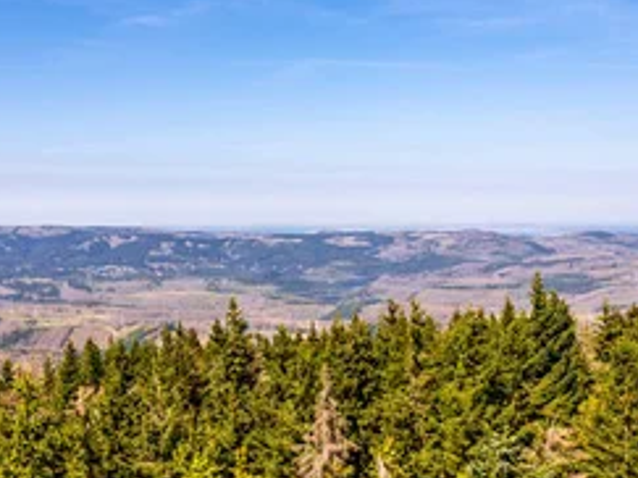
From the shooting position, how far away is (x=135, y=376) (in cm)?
6773

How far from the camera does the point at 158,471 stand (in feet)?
160

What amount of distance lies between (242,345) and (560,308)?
25016 mm

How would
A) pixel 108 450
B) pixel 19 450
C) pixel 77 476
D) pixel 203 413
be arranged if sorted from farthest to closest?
pixel 203 413 → pixel 108 450 → pixel 77 476 → pixel 19 450

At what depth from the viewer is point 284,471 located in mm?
49694

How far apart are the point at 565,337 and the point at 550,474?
145ft

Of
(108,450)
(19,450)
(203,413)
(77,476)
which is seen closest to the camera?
(19,450)

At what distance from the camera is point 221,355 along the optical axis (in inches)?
2499

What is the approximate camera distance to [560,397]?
5617 cm

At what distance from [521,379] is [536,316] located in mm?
5387

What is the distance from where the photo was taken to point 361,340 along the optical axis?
195 ft

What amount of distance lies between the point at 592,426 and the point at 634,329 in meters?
17.5

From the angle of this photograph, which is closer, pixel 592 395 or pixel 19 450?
pixel 19 450

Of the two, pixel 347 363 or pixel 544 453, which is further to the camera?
pixel 347 363

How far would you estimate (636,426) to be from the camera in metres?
44.8

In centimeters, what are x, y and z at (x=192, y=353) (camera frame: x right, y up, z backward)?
(-1139, -1035, -6789)

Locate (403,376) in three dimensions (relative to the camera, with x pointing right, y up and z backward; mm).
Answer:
(5773, -10148, -56899)

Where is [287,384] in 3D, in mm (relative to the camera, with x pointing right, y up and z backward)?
(-2554, -11162, -58215)

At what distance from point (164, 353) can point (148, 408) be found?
35.6 feet

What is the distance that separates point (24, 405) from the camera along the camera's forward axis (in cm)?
2768

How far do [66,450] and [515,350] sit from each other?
32.6 metres

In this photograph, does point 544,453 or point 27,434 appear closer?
point 27,434

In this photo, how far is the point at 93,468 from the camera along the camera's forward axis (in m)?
46.8
